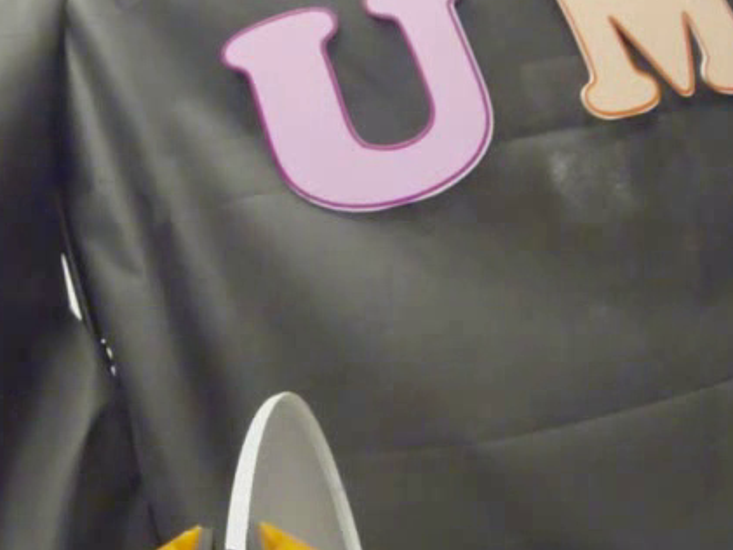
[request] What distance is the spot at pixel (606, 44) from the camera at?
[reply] 58.1 cm.
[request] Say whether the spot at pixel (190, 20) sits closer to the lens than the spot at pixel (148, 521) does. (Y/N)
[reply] N.
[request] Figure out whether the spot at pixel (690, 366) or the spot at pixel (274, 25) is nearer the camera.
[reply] The spot at pixel (690, 366).
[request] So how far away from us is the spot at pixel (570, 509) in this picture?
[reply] 54.2 cm.
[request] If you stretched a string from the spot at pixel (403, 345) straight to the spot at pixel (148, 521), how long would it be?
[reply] 35.6 cm.
